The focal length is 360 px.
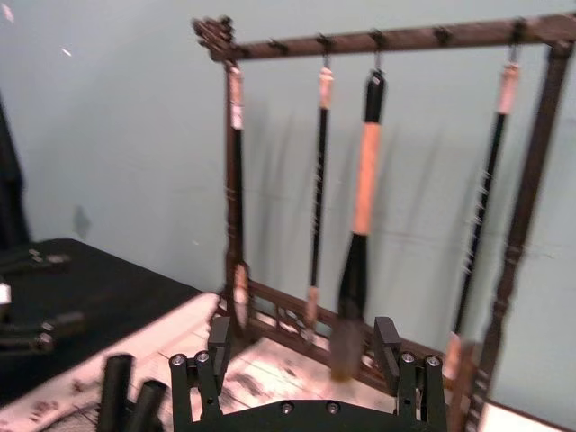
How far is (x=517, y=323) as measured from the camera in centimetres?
34.7

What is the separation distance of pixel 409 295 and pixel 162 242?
0.47 metres

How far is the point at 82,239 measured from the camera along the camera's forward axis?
86.8cm

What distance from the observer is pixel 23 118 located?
90.3 centimetres

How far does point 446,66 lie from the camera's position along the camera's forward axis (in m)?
0.34

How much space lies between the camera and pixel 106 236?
0.79 meters

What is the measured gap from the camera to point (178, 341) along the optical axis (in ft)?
1.55

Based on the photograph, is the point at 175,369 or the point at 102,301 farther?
the point at 102,301

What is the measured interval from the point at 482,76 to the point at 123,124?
1.964 ft

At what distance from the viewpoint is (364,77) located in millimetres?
393

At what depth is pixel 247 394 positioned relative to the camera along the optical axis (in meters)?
0.39

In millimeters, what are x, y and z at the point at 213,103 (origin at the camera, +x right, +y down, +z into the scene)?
(-112, -170, 527)

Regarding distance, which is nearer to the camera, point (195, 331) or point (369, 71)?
point (369, 71)

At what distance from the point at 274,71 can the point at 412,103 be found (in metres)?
0.19

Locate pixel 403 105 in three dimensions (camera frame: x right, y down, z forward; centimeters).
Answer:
(12.1, -11.8, 37.3)

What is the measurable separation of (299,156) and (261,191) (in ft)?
0.27
